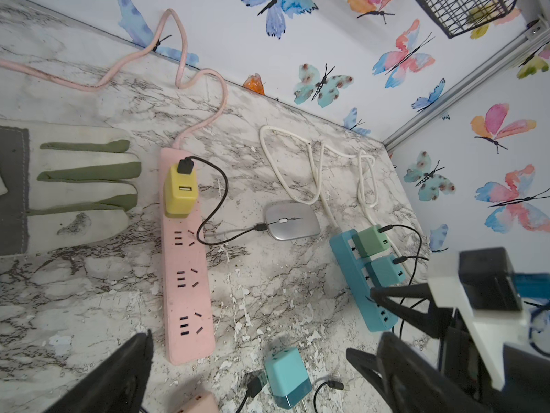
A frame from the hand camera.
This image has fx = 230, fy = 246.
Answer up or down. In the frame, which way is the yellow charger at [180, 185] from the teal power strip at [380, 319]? Up.
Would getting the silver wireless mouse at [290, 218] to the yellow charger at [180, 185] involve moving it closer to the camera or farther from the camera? Closer.
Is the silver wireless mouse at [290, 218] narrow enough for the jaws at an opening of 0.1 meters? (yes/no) Yes.
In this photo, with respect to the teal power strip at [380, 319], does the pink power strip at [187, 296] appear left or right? Left.
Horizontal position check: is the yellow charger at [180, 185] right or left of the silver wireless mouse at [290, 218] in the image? Left.
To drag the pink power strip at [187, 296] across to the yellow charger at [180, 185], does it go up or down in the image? Up.
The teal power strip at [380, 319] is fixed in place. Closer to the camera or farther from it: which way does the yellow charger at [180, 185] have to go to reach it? Farther.
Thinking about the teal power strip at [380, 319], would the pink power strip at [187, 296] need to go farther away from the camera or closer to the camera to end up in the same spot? Farther.
